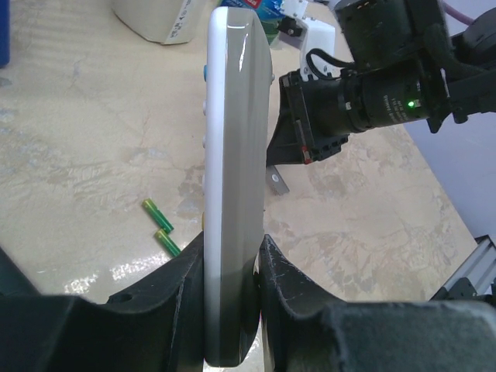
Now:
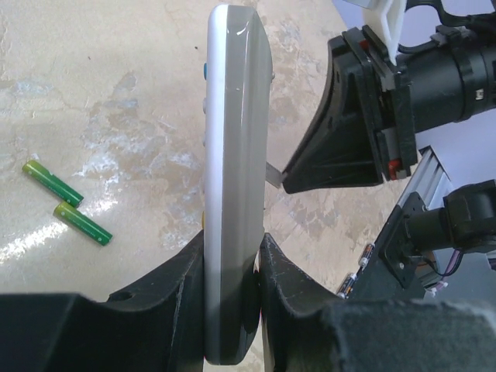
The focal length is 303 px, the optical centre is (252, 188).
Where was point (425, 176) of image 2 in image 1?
[480, 264]
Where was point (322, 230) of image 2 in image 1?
[358, 293]
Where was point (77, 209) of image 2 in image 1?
[169, 235]
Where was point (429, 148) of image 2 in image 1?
[487, 237]
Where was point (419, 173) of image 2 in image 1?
[473, 260]
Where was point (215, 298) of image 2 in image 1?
moved
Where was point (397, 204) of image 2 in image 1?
[443, 287]
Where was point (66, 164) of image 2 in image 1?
[166, 204]
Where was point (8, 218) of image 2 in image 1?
[128, 233]
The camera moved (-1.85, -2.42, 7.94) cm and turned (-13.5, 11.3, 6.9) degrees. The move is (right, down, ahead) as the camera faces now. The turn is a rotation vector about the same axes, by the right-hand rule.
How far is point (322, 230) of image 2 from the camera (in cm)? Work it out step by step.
In image 1: (358, 293)
Lens distortion: small
Without the rotation = (358, 293) rotated by (13.5, -11.3, -6.9) degrees = (298, 206)
Disparity in x = 298 − 322 = -24 px
Pixels from centre = 298 − 252 = 46 px
Depth = (focal length × move right − pixels from centre × move ahead) ÷ disparity = (303 × (-1.85) − 46 × 7.94) ÷ (-24) = (-560.55 − 365.24) ÷ (-24) = -925.79 ÷ (-24) = 38.6 cm
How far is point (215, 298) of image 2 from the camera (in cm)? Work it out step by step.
In image 1: it moved, so can't triangulate
Depth by eye ≈ 9.9 cm
